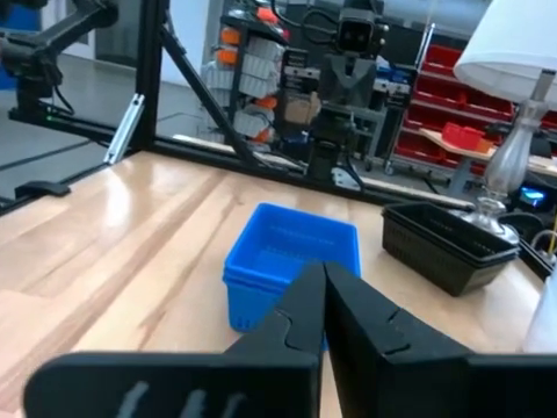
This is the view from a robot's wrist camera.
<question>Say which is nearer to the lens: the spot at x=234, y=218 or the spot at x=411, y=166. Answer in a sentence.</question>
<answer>The spot at x=234, y=218 is closer to the camera.</answer>
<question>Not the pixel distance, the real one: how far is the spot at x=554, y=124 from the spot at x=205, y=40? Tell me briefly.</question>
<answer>About 3.72 m apart.</answer>
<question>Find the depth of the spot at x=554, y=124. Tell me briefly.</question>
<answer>Looks like 3.22 m.</answer>
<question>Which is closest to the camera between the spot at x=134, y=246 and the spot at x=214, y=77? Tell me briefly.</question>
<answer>Should be the spot at x=134, y=246.</answer>
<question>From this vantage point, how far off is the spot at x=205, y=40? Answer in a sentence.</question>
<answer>It's roughly 4.45 m from the lens.</answer>
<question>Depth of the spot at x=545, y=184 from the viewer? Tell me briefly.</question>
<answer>Close to 3.20 m.</answer>
